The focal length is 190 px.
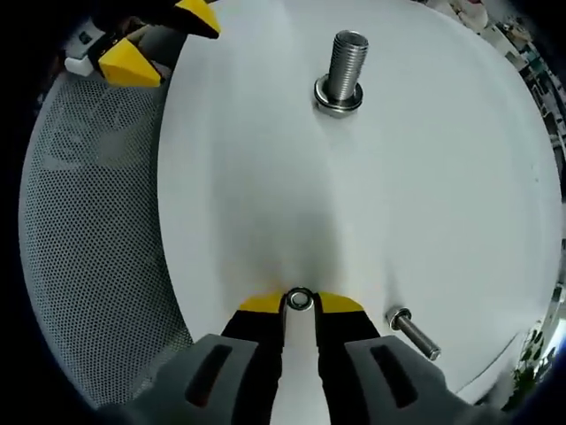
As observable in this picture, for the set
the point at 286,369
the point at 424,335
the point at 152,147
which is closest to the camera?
the point at 424,335

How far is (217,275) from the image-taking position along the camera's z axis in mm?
126

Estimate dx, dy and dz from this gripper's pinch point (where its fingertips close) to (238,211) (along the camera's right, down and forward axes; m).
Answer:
(-0.051, -0.055, 0.000)

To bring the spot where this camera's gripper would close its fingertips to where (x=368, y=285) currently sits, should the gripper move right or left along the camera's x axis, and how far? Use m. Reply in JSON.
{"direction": "right", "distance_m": 0.042}

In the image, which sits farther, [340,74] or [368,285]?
[368,285]

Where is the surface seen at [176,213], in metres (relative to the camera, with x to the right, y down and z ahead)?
(-0.097, 0.002, 0.131)

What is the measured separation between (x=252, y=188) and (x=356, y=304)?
9.9 cm

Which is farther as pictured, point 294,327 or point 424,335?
point 294,327

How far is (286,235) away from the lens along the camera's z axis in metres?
0.125

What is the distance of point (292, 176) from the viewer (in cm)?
12.7

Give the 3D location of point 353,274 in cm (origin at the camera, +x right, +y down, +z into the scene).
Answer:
(4.1, 4.5, 12.1)

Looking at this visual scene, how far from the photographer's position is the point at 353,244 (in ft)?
0.402

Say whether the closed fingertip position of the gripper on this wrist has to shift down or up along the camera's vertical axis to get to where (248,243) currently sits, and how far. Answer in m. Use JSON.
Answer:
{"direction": "up", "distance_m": 0.033}

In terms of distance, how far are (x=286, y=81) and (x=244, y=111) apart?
0.151 feet

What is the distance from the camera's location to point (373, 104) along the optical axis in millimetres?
128

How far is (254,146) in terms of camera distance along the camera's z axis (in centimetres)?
13.0

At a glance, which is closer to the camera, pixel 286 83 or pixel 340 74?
pixel 340 74

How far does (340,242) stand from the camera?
12.3 centimetres

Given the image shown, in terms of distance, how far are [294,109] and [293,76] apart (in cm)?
3.9

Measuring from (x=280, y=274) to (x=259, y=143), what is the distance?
9.5 cm

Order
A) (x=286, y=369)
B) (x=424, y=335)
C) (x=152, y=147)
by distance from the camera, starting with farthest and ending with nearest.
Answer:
(x=152, y=147) → (x=286, y=369) → (x=424, y=335)

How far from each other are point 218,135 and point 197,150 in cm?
2.2

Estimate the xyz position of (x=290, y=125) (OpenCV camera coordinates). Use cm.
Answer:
(-0.3, -6.4, 13.0)

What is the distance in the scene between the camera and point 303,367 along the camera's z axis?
118mm

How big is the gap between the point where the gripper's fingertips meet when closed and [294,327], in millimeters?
35

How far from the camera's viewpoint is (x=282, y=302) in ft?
0.296

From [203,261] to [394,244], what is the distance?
0.143m
